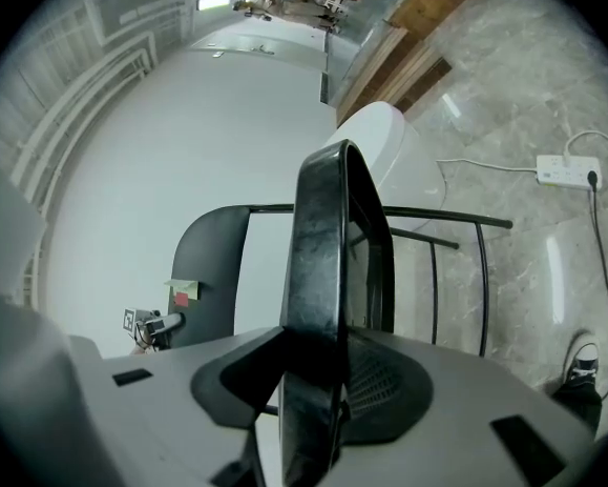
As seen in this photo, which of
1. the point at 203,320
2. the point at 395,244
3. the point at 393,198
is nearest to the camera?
the point at 203,320

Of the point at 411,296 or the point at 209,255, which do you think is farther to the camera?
the point at 411,296

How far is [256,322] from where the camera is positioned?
80.4 centimetres

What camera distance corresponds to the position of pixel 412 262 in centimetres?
68.1

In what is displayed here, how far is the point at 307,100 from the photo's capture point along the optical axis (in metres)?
1.294

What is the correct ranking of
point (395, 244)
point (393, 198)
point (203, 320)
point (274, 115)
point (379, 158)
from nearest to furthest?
point (203, 320)
point (379, 158)
point (393, 198)
point (395, 244)
point (274, 115)

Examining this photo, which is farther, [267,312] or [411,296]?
[267,312]

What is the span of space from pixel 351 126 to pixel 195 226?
59.9 cm

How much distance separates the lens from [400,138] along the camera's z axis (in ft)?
1.131

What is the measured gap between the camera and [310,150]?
1147mm

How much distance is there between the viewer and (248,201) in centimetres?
92.0

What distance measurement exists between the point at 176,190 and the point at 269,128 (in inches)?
32.03

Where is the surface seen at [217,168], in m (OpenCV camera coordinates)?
(-0.553, -0.482, 0.902)

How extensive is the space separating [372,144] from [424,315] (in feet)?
2.313

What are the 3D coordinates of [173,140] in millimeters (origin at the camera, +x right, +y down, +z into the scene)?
(-934, -747, 839)

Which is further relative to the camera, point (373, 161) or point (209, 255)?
point (373, 161)

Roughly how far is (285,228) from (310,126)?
975 millimetres

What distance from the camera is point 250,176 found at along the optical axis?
958mm

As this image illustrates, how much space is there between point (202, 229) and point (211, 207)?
65.1 centimetres

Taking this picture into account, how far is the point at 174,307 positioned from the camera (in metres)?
0.283

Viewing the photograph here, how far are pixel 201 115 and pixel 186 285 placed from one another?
1.406 m

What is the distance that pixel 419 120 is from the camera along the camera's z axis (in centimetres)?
66.5

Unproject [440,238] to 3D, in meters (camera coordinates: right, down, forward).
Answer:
(0.589, -0.027, 0.561)
